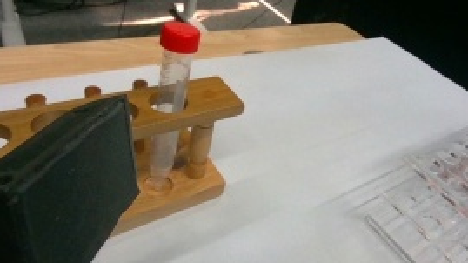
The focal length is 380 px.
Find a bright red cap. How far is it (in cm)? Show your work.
Location: (180, 33)
Edge pixels: (160, 37), (199, 37)
Size in pixels = 199 - 160 = 39 px
Real size ≈ 2.0 cm
Depth = focal length * real size / size in pixels = 380 * 2.0 / 39 = 19.5 cm
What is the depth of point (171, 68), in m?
0.207
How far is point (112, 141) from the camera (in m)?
0.073
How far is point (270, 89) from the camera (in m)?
0.424
